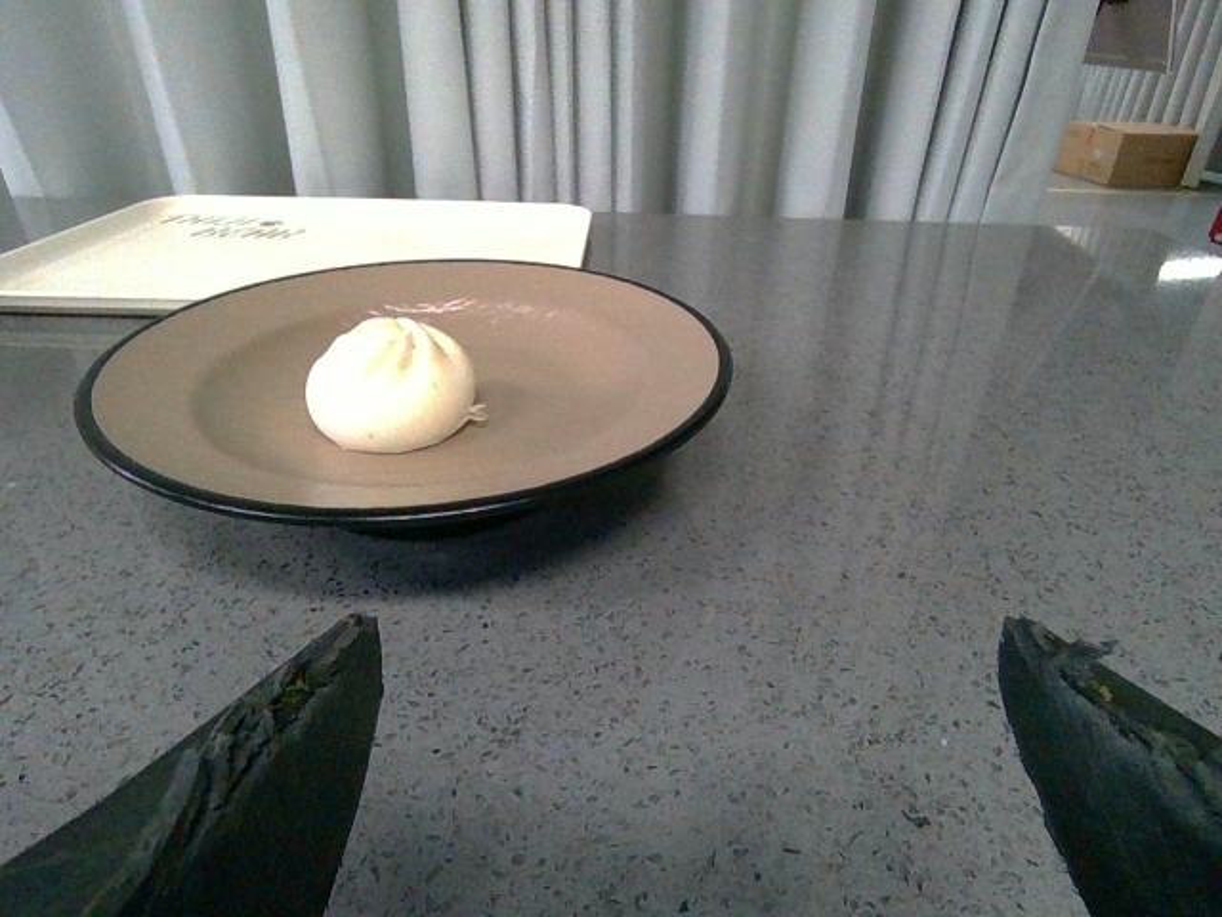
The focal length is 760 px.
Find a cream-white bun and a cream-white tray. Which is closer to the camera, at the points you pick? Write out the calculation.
Cream-white bun: at (394, 383), depth ≈ 25.0 cm
Cream-white tray: at (117, 260), depth ≈ 54.0 cm
Depths: 25.0 < 54.0
Closer to the camera: cream-white bun
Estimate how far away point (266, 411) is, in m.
0.28
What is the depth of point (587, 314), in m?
0.34
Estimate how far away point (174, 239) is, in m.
0.60
